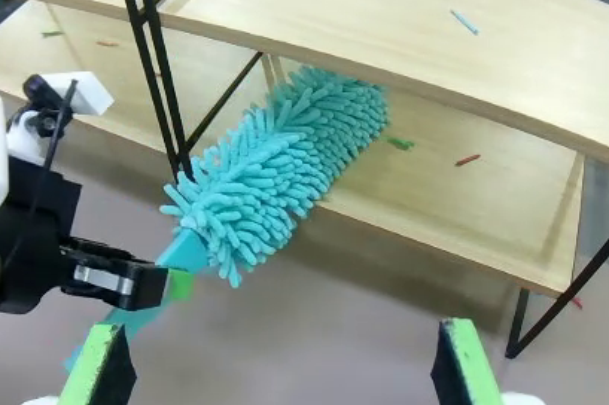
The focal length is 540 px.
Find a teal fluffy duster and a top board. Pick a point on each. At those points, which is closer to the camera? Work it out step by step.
Teal fluffy duster: at (259, 182), depth ~ 43.6 cm
Top board: at (557, 66), depth ~ 35.7 cm
Compare the depths: 35.7 < 43.6
Closer to the camera: top board
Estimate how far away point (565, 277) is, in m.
0.445
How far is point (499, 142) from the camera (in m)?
0.545
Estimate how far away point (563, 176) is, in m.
0.515
